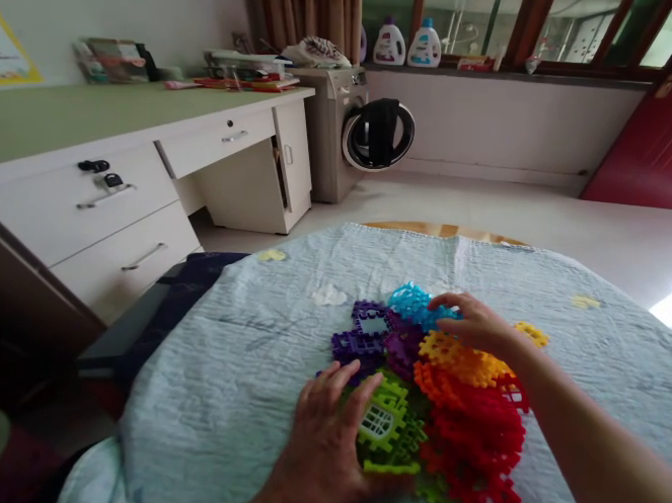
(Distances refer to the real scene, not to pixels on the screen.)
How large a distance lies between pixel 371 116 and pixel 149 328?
146.6 cm

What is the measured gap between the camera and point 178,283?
0.64m

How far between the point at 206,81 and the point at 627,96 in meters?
2.25

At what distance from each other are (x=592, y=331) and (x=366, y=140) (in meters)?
1.56

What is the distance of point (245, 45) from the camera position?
5.312 feet

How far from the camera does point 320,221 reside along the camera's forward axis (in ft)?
5.57

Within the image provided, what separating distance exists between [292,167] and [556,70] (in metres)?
1.73

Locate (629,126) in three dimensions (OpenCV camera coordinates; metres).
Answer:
(1.669, -0.937, 1.445)

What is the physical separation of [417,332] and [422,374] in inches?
3.52

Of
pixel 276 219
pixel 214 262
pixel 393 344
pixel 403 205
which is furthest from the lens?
pixel 403 205

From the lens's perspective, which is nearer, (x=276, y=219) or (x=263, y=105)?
(x=263, y=105)

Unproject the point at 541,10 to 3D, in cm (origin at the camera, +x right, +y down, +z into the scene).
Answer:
(104.6, -165.4, 127.1)

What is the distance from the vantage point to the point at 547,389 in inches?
11.64

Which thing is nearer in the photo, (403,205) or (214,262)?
(214,262)

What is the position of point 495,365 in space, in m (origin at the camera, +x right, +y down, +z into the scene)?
(0.208, 0.197, 0.412)

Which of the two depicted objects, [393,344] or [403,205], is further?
[403,205]

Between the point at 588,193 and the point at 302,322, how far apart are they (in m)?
2.29

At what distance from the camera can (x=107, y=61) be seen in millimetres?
1020

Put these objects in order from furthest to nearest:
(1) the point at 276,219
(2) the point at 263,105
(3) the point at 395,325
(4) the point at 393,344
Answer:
(1) the point at 276,219, (2) the point at 263,105, (3) the point at 395,325, (4) the point at 393,344

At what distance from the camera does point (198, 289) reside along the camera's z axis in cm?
61.0

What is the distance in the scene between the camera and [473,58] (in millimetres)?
1544

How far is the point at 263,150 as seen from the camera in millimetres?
1161

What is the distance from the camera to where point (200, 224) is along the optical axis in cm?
168.5
